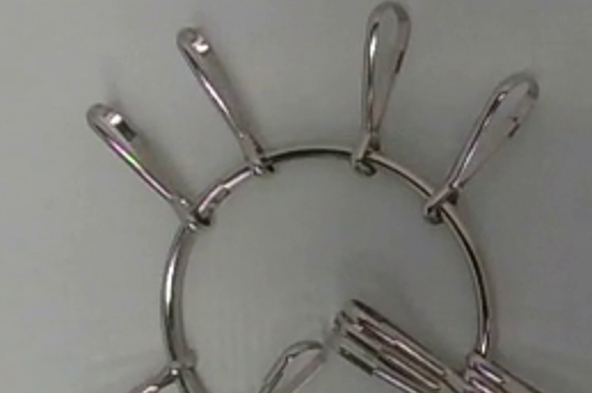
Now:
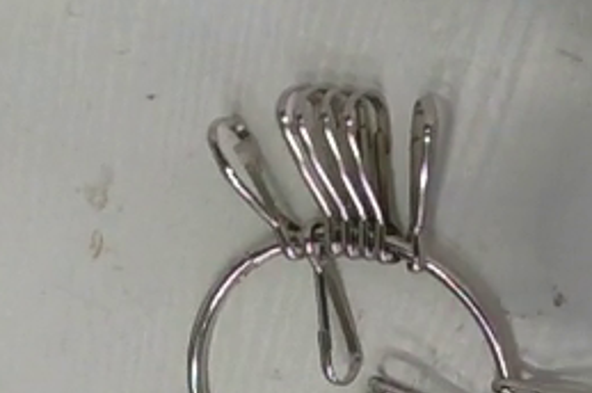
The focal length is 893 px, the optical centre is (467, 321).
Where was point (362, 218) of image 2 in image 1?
out of view
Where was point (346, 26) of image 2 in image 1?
out of view
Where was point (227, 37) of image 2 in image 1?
out of view
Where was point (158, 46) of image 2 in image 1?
out of view
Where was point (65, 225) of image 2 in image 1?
out of view
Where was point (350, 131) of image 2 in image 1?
out of view
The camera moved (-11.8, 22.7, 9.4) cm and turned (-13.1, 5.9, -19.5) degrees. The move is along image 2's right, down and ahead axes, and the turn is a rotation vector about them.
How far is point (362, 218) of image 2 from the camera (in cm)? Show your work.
In image 1: out of view, so can't triangulate
Estimated depth ≈ 20.7 cm
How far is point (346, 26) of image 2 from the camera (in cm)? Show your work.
In image 1: out of view, so can't triangulate
Estimated depth ≈ 19.6 cm
